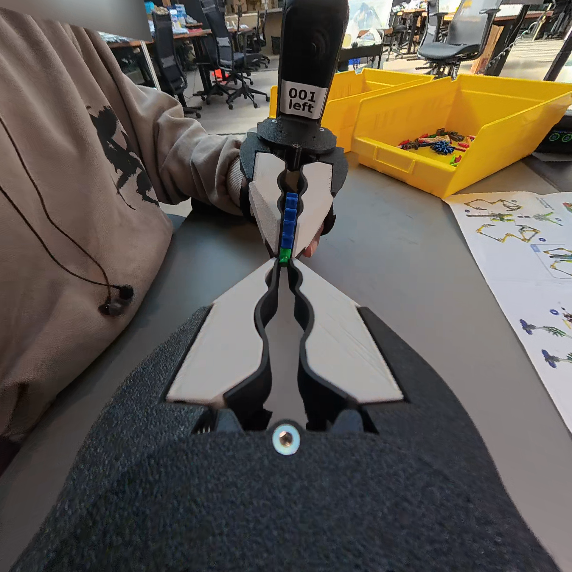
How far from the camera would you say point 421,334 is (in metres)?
0.224

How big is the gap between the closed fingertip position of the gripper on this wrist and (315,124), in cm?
16.0

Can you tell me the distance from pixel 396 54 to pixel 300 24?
6710 millimetres

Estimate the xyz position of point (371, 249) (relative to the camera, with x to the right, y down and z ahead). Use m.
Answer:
(0.109, -0.047, 0.309)

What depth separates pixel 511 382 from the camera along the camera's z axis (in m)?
0.191

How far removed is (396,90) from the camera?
0.438 metres

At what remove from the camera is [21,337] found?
17.4 cm

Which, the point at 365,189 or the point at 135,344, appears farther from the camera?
the point at 365,189

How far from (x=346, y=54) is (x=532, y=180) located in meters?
2.350

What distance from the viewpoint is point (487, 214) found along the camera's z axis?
1.094 feet

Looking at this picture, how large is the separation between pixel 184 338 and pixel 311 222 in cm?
11.6

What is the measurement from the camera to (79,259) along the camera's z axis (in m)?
0.219

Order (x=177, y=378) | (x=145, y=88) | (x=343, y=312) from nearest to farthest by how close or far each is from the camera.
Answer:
(x=177, y=378) < (x=343, y=312) < (x=145, y=88)

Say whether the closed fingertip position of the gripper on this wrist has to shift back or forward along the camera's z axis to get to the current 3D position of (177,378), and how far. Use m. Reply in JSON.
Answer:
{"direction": "back", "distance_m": 0.084}

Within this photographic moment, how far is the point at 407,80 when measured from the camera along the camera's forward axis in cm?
54.6

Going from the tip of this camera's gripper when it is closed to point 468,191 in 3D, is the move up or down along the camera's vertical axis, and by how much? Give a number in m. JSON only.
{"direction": "up", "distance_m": 0.137}

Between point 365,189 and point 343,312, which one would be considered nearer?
point 343,312

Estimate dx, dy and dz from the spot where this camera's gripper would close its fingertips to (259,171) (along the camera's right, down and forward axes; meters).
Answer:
(-0.020, -0.073, 0.031)

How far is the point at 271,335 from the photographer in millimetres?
235

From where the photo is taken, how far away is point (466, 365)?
0.663ft

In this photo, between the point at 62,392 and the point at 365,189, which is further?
the point at 365,189

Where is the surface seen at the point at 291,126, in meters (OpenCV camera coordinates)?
(0.005, -0.145, 0.219)

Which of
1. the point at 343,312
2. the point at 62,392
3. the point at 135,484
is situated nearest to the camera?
the point at 135,484

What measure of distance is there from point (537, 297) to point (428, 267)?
0.101 metres

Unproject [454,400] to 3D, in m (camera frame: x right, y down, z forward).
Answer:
(0.045, 0.030, 0.064)

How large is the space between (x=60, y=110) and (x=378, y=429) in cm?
33.5

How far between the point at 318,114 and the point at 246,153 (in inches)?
3.34
